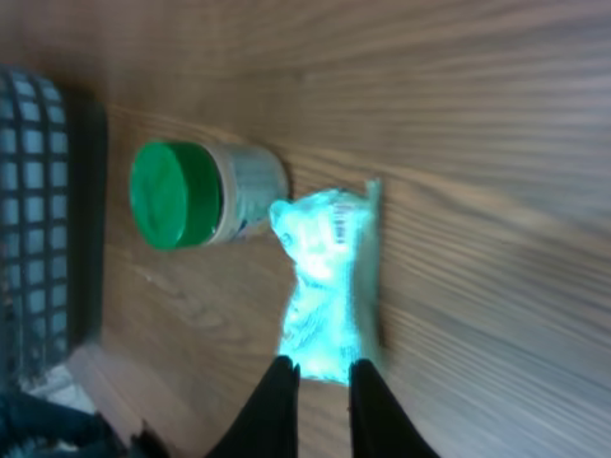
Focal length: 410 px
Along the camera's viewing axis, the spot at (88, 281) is 525 mm out.
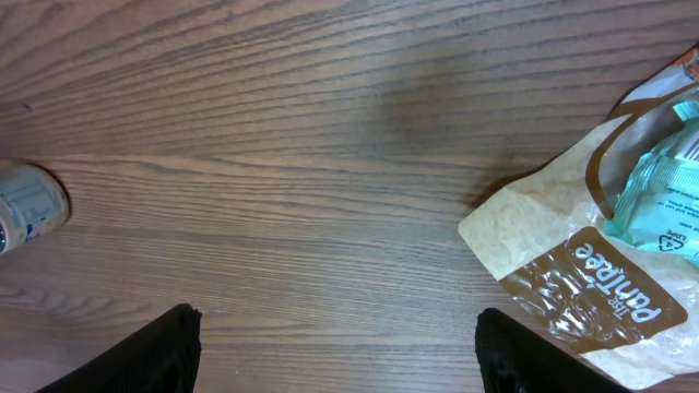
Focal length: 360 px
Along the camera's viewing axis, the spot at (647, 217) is 176 mm out.
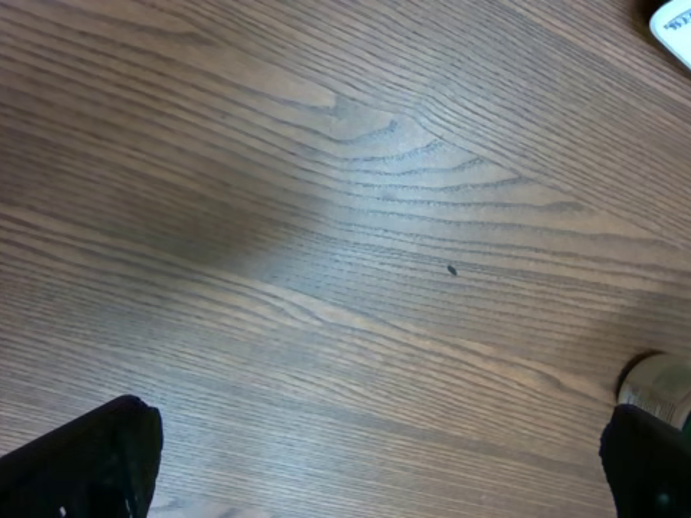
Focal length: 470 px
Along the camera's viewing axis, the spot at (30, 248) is 272 mm out.
